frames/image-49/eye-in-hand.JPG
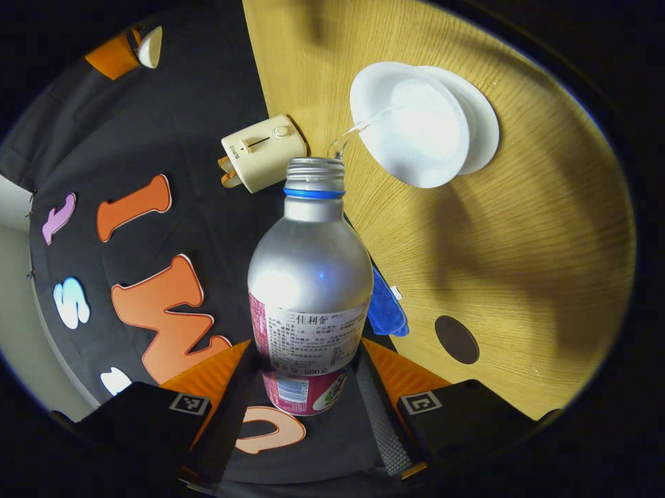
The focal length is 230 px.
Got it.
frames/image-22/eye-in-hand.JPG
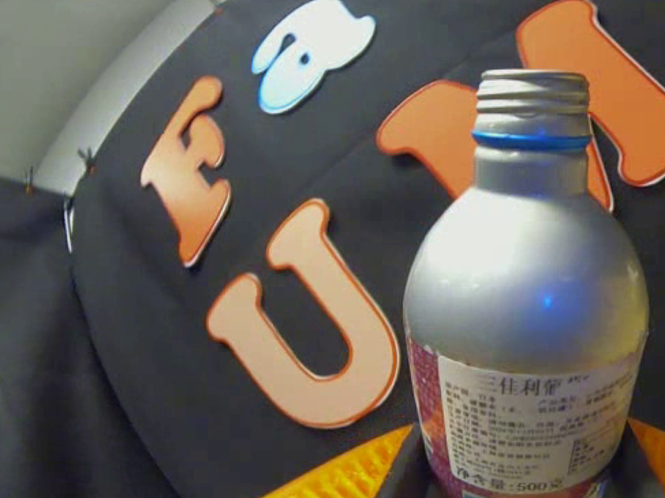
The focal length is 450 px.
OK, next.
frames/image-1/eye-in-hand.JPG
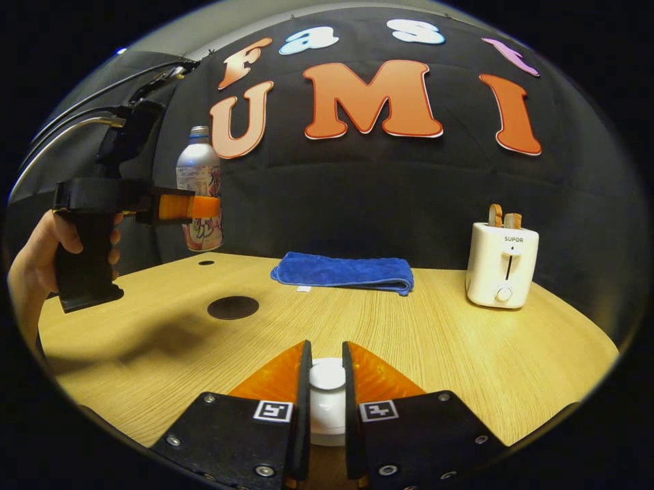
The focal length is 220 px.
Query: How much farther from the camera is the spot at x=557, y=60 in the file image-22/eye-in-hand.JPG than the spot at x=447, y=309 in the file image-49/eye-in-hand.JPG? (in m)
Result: 0.202m
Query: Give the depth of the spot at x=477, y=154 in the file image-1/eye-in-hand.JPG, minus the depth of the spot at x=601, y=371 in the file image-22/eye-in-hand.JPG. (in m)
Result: 0.317m
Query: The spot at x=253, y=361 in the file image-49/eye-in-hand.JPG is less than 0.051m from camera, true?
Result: no
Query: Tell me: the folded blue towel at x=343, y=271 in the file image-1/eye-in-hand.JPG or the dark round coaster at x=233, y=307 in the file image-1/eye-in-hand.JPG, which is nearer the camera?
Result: the dark round coaster
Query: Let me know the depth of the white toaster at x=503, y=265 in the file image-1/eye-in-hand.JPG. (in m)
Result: 0.276m
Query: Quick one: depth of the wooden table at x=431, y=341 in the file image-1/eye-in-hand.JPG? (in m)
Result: 0.252m
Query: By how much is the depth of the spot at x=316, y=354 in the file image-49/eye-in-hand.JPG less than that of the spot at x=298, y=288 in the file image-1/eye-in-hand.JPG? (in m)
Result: 0.363m
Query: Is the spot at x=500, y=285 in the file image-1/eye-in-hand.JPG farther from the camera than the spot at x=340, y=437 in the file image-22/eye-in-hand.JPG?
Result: no
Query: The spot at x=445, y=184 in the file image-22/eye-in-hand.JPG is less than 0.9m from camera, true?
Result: yes
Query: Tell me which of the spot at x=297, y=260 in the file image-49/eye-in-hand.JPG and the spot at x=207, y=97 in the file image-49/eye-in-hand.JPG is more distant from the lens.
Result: the spot at x=207, y=97 in the file image-49/eye-in-hand.JPG
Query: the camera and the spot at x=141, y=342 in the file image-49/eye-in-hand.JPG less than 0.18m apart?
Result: no
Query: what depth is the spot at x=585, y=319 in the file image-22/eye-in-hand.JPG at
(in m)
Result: 0.074m
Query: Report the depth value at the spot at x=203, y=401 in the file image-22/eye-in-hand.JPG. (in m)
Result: 0.692m
